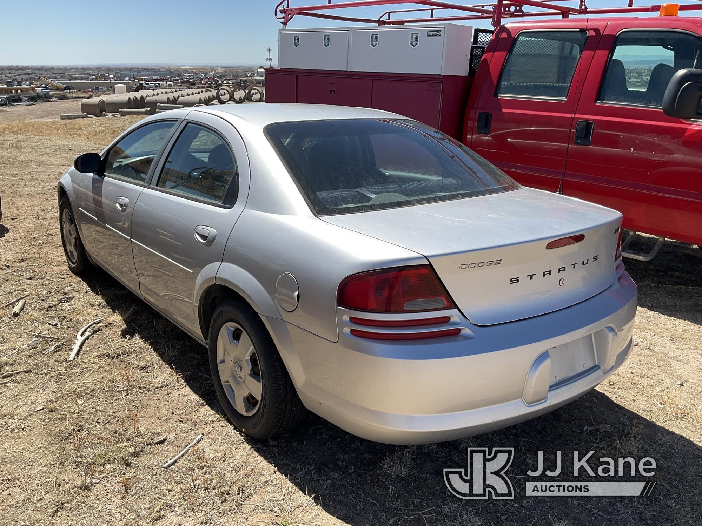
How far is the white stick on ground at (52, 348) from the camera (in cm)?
398.6
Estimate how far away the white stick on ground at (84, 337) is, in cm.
416.4
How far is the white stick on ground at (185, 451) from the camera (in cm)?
287.3
